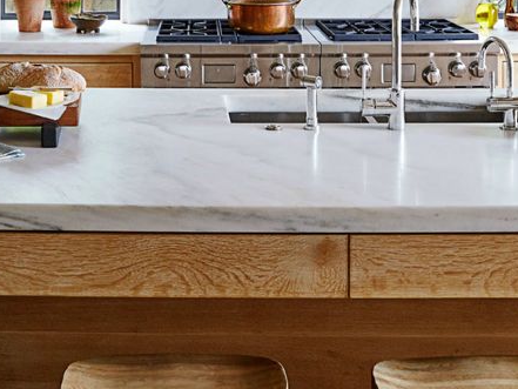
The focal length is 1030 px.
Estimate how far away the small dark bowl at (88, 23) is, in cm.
452.7
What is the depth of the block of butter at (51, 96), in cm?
238.3
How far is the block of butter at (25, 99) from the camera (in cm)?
231.8
